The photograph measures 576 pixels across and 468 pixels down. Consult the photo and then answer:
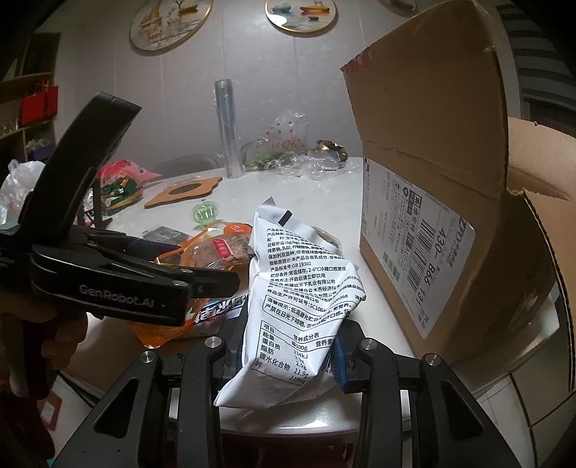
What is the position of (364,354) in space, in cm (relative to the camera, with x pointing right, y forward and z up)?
(2.9, 7.3, -4.1)

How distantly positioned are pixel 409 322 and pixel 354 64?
0.182 metres

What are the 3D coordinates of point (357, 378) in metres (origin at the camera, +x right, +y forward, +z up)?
(0.024, 0.064, -0.046)

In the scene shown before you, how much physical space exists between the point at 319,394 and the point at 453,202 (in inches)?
4.21

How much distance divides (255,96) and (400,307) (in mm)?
1242

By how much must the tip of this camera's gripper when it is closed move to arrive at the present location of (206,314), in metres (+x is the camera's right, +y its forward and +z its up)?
(-0.058, 0.016, -0.012)

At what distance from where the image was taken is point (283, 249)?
12.6 centimetres

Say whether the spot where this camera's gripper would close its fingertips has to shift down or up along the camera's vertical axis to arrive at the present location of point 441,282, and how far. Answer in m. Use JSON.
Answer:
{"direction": "up", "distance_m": 0.019}

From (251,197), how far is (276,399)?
385 millimetres

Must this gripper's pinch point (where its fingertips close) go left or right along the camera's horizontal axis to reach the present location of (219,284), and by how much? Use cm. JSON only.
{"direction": "left", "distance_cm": 4.5}

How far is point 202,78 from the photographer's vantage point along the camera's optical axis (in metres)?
0.915

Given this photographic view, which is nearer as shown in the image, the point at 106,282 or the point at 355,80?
the point at 106,282

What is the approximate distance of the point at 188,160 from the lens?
0.957m

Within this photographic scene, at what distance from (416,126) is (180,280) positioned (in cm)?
13.8

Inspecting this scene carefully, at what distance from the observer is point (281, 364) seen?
0.076 meters

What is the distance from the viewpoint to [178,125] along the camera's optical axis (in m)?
1.044

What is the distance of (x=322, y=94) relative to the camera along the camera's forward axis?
3.287ft

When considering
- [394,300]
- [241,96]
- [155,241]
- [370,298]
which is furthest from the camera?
[241,96]

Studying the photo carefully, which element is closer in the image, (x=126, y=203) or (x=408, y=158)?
(x=408, y=158)

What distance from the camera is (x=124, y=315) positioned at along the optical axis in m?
0.078

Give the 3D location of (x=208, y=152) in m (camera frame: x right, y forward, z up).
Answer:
(-0.451, 1.143, 0.533)

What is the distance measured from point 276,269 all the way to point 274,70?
1.256 meters

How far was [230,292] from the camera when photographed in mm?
147

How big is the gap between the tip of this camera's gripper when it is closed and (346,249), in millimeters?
128

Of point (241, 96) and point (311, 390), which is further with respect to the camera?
point (241, 96)

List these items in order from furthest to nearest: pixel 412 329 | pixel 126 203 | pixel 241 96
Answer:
pixel 241 96 > pixel 126 203 > pixel 412 329

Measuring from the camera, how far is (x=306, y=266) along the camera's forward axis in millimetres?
119
